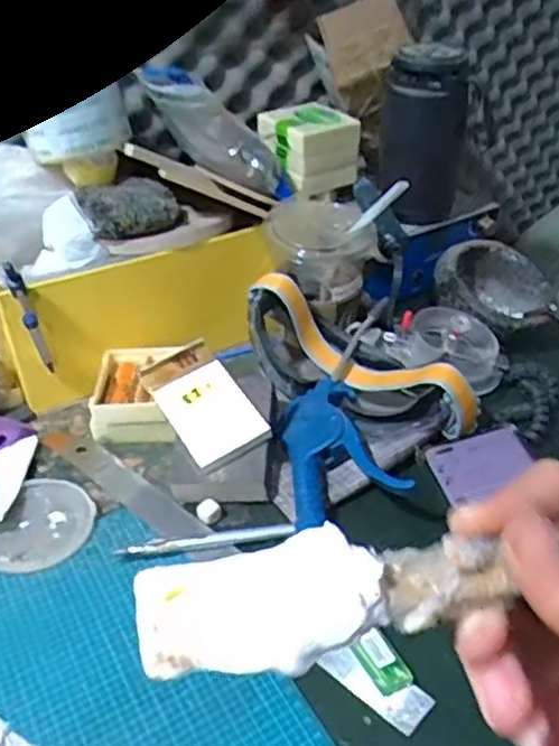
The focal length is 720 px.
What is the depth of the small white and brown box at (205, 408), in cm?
53.0
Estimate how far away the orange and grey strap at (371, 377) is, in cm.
56.4
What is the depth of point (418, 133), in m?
0.617
